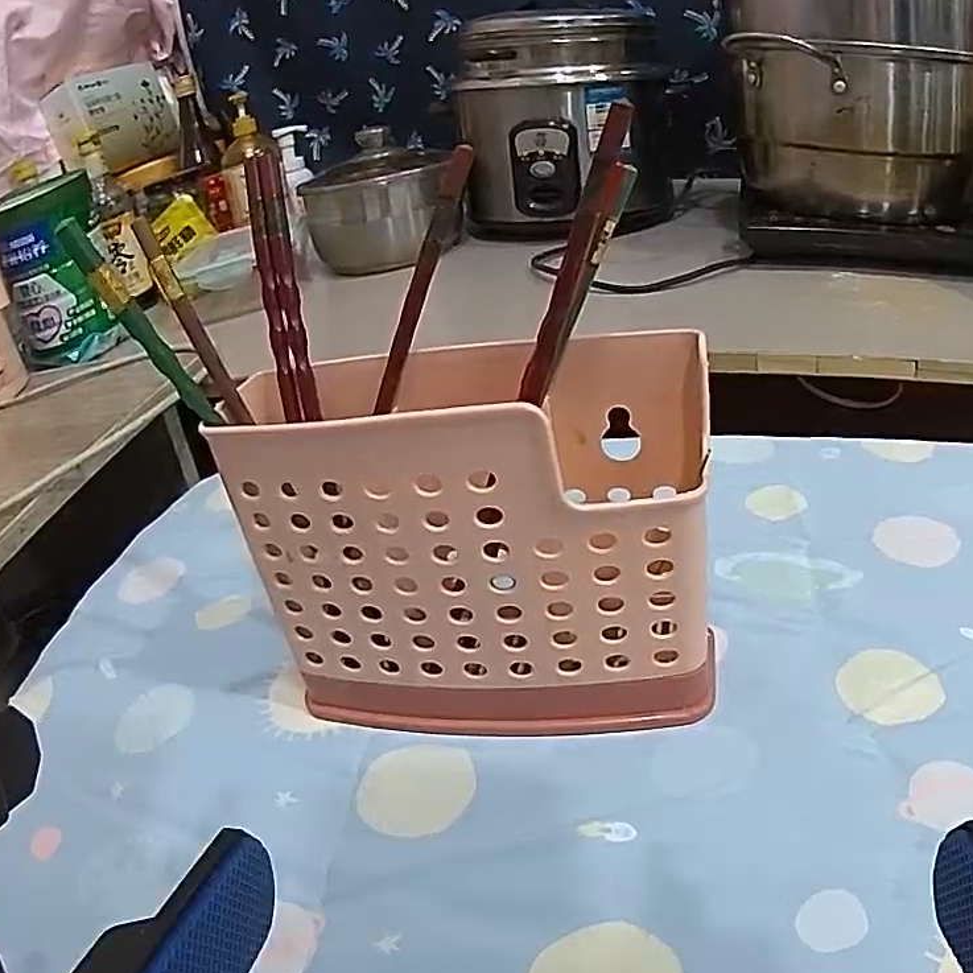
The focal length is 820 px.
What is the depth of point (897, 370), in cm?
54.1
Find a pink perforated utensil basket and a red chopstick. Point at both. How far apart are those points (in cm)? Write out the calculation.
Pink perforated utensil basket: at (478, 560), depth ≈ 29.1 cm
Red chopstick: at (464, 155), depth ≈ 27.2 cm
Gap across the image ≈ 15.4 cm
Depth gap = 29.1 − 27.2 = 1.9 cm
Distance = √(gap across the image² + depth gap²) = √(15.4² + 1.9²) = 15.5 cm
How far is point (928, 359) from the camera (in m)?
0.54
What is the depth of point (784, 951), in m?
0.25
